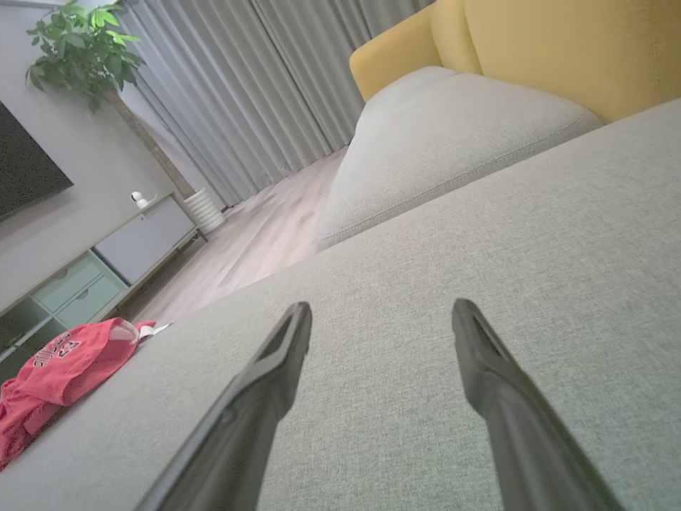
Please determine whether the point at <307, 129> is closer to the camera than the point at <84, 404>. no
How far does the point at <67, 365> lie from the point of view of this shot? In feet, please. approx. 1.7 ft
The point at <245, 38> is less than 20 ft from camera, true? yes
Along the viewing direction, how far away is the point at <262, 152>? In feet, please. approx. 13.1 ft
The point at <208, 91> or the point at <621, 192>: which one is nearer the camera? the point at <621, 192>
